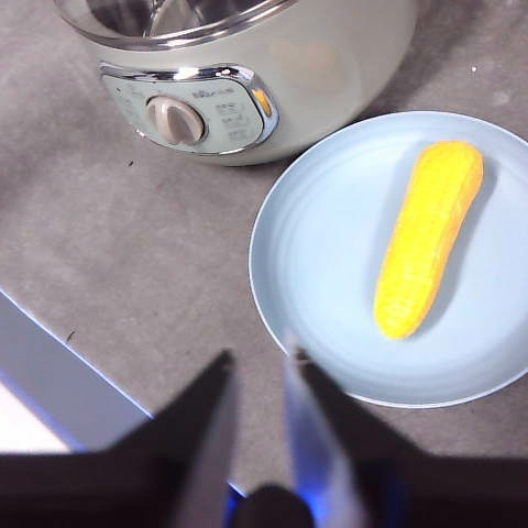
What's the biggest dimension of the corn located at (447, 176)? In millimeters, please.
129 millimeters.

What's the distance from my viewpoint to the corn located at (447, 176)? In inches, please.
11.8 inches.

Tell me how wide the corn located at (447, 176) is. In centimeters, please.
Just about 3.4 centimeters.

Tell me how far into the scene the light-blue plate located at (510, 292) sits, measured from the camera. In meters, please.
That's 0.297 meters.

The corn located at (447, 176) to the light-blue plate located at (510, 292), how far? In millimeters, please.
That's roughly 79 millimeters.

